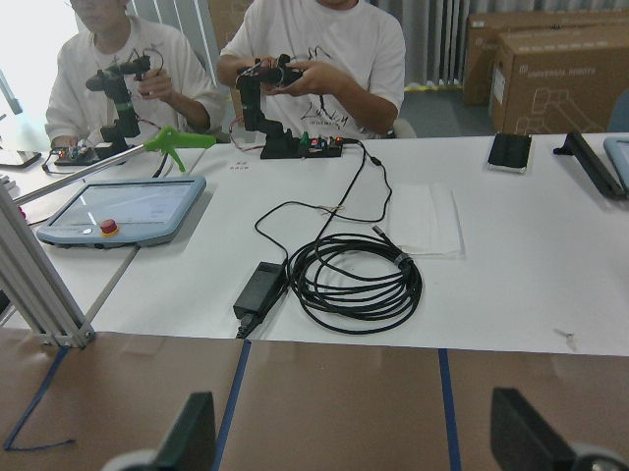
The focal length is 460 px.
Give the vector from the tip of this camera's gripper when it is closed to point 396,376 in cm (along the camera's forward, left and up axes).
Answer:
(35.4, -7.8, -10.1)

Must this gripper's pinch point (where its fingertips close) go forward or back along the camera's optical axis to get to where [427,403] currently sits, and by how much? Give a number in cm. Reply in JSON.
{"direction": "forward", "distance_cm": 32.5}

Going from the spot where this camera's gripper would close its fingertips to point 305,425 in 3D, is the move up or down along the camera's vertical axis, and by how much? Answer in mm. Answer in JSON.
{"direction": "down", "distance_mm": 142}

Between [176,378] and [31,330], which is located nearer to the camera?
[176,378]

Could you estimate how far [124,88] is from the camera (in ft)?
3.595

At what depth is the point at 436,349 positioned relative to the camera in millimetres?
536

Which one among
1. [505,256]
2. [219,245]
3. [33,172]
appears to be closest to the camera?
[505,256]

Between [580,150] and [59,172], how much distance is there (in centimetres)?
121.1

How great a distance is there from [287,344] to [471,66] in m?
2.686

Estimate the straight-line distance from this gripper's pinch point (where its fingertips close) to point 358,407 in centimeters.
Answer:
35.4

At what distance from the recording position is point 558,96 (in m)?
2.365

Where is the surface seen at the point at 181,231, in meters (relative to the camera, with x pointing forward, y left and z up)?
(0.904, 0.267, 0.009)

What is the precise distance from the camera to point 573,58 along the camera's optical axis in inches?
88.44

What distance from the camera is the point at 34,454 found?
0.484 m

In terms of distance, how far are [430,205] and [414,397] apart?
46.8cm

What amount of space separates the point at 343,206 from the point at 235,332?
35.2 centimetres

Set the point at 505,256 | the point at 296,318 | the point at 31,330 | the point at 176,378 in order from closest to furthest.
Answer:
the point at 176,378 → the point at 31,330 → the point at 296,318 → the point at 505,256

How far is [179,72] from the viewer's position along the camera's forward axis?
4.797ft

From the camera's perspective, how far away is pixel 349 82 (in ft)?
4.005

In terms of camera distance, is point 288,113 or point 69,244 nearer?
point 69,244

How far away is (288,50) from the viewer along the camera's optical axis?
4.476 ft

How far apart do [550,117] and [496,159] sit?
1.765m

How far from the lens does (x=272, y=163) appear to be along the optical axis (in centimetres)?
108.3

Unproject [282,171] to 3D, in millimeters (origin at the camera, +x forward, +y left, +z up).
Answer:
(1050, 78, 148)

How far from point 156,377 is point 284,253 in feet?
1.091

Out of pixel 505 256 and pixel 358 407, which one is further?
pixel 505 256

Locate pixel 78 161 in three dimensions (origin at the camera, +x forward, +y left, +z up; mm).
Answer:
(1171, 612, 191)
